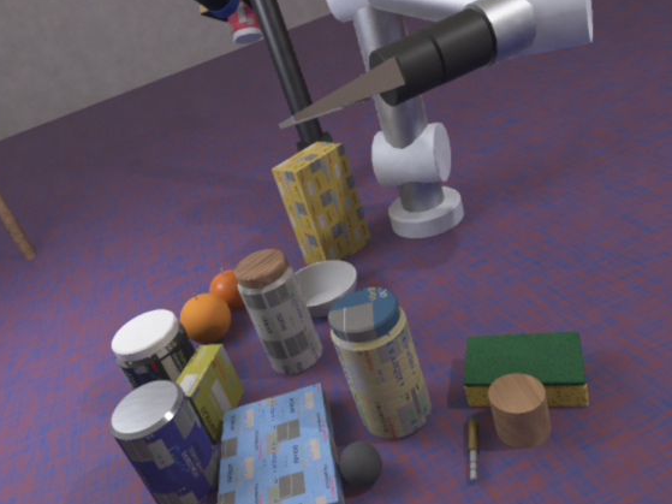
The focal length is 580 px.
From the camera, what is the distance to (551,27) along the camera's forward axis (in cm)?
56.4

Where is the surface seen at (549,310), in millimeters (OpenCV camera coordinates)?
(237, 66, 666)

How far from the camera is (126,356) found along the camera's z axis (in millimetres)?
661

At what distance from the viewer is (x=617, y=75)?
3.994 ft

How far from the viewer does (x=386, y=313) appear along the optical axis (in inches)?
20.21

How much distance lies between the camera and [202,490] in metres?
0.56

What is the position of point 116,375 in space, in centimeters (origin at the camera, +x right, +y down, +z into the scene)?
(-30.9, 17.3, 79.4)

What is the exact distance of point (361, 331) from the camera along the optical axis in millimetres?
504

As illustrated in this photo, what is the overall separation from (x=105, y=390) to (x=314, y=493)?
0.40 m

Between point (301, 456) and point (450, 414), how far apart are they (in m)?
0.15

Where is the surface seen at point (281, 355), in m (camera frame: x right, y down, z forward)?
(-0.064, 0.120, 0.672)

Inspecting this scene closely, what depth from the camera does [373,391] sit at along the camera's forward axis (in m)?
0.54

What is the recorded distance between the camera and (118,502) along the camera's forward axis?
1.951 feet

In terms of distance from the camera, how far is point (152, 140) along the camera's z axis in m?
1.97

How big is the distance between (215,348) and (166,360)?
0.07 m

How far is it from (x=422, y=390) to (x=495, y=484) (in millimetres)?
101
